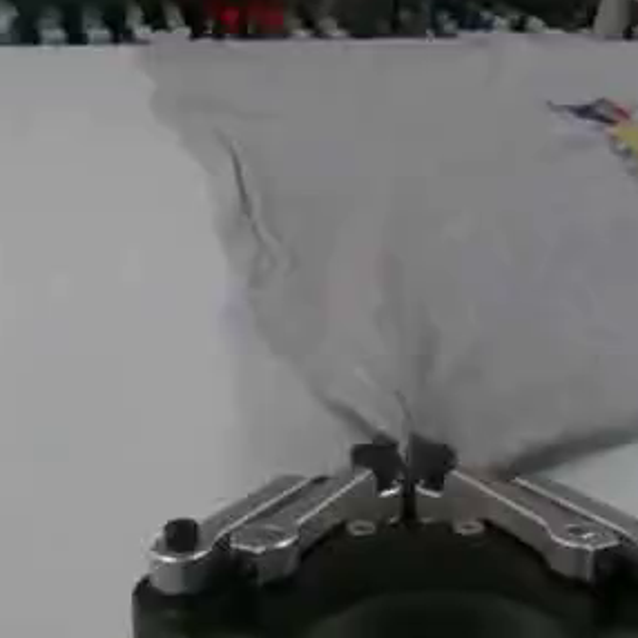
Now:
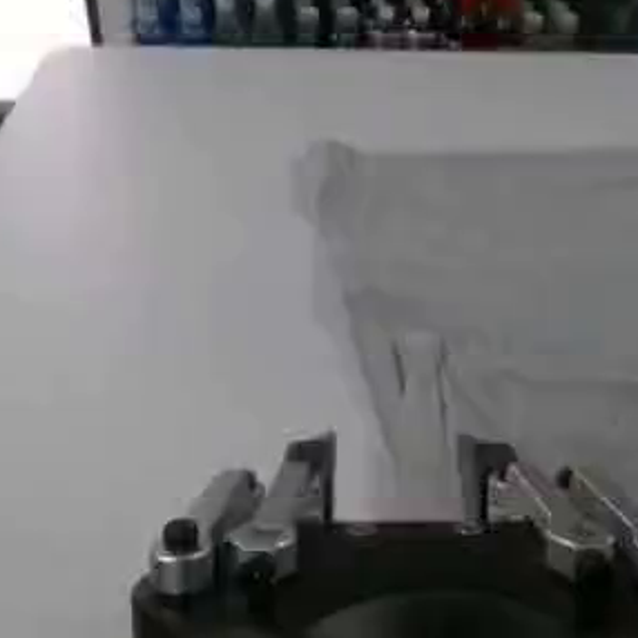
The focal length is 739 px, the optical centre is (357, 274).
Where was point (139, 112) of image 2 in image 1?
out of view
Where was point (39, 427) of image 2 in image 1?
out of view
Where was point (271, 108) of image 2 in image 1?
out of view
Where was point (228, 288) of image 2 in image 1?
out of view
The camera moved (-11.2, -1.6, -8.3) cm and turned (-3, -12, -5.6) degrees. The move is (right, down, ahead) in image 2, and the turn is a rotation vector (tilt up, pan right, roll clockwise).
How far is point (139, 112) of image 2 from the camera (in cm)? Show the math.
In image 1: out of view, so can't triangulate
Estimated depth: about 53.2 cm
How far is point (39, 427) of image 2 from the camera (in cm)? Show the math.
In image 1: out of view, so can't triangulate
Estimated depth: about 30.3 cm
